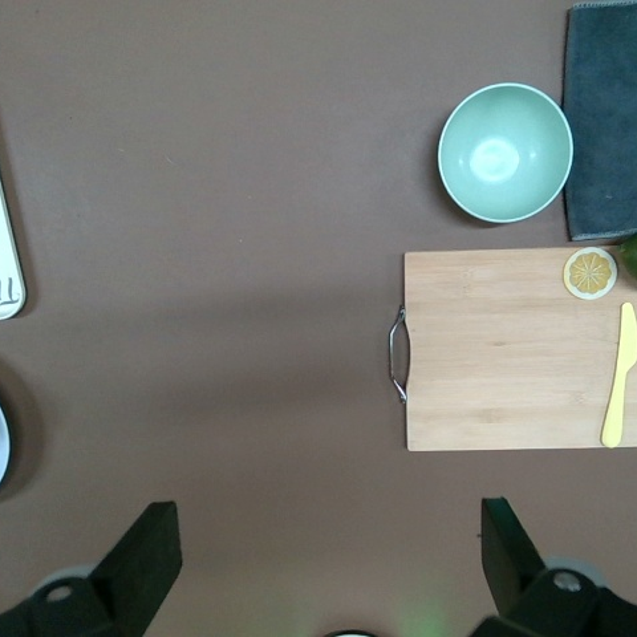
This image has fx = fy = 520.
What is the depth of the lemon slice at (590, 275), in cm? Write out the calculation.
Physical span ≈ 5.7 cm
Edge pixels: (590, 247), (590, 299)
Apparent span = 299 − 247 = 52 px
Depth = focal length × physical span / apparent span = 520 × 5.7 / 52 = 57.0 cm
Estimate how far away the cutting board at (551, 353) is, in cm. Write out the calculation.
Physical span ≈ 23.5 cm
Edge pixels: (550, 249), (553, 448)
Apparent span = √((553 − 550)² + (448 − 249)²) = 199 px
Depth = focal length × physical span / apparent span = 520 × 23.5 / 199 = 61.4 cm
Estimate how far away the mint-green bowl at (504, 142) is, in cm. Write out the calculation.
Physical span ≈ 13.6 cm
Edge pixels: (505, 84), (505, 222)
Apparent span = 222 − 84 = 138 px
Depth = focal length × physical span / apparent span = 520 × 13.6 / 138 = 51.2 cm
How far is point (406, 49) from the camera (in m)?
0.537
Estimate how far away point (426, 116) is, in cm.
54.9
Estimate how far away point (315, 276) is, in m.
0.586
